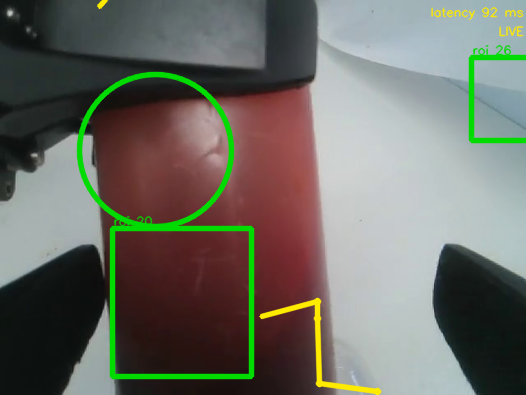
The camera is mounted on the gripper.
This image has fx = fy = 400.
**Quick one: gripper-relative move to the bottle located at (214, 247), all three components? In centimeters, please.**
left: 1; up: 3; back: 2

